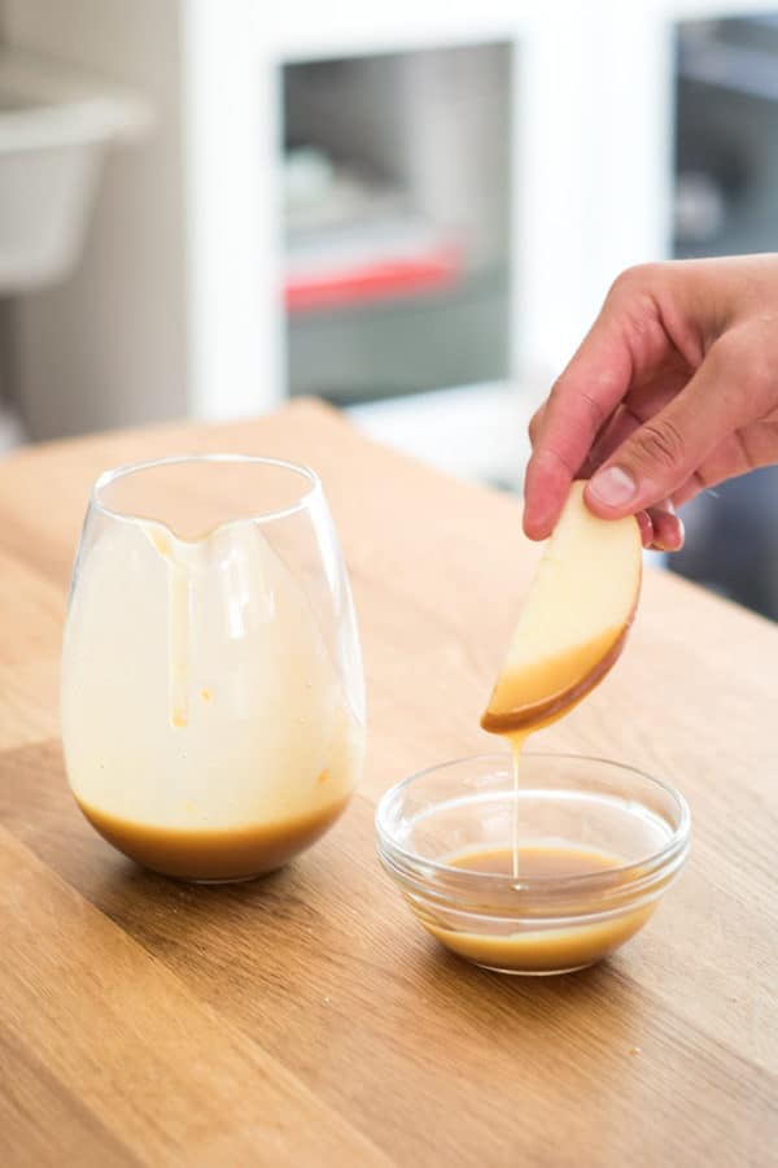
Guess the length of the glass pitcher. I need it in centimeters. Return JSON.
Answer: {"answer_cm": 12.6}
Length of the apple slice (longest side)? I need it in centimeters. Return JSON.
Answer: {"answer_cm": 6.9}
The small glass bowl: how wide? I need it in centimeters. Return JSON.
Answer: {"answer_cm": 9.3}
What's the camera's distance to the glass pitcher? I need it in centimeters. Return JSON.
Answer: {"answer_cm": 79.8}
width of the apple slice? I need it in centimeters. Return JSON.
Answer: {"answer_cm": 3.1}
How wide must the gripper open to fit around the glass pitcher? I need it in centimeters. Return JSON.
Answer: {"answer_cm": 8.8}
